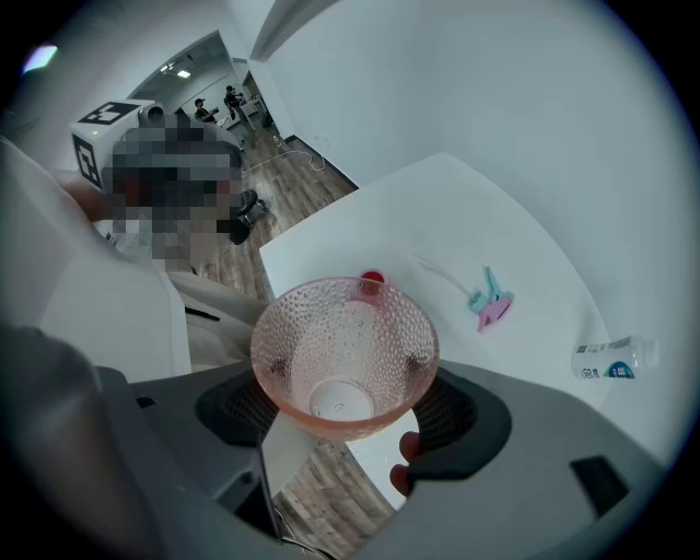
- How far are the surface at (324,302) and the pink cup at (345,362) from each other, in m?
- That's roughly 0.042m.
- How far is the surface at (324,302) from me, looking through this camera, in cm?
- Around 9.4cm.
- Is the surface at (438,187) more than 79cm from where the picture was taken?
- no
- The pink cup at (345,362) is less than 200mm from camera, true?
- yes
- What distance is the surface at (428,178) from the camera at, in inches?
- Somewhere near 14.0in.
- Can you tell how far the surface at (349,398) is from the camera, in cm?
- 9.4cm.
